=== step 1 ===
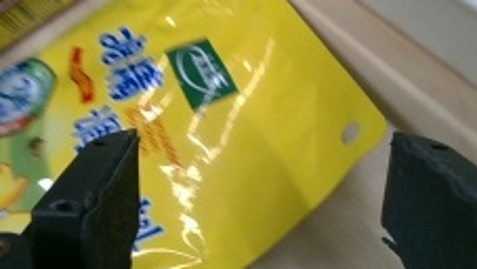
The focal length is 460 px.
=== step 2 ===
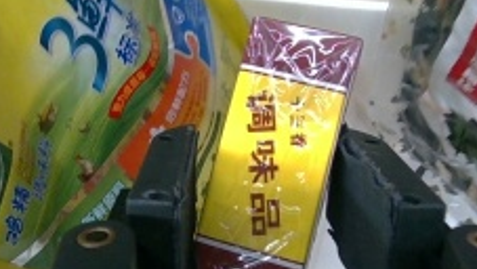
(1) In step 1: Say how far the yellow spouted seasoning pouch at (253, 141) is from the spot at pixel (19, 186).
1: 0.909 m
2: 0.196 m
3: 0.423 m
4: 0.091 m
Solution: 4
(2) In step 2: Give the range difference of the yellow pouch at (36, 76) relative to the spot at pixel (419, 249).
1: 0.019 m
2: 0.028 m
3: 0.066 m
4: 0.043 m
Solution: 4
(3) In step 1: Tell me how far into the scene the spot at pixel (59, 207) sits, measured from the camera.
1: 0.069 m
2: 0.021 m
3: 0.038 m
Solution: 1
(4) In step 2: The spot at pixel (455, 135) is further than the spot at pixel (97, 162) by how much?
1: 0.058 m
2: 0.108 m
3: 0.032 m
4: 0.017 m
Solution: 3
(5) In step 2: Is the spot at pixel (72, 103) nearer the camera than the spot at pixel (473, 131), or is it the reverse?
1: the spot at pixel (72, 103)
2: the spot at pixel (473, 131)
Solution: 1
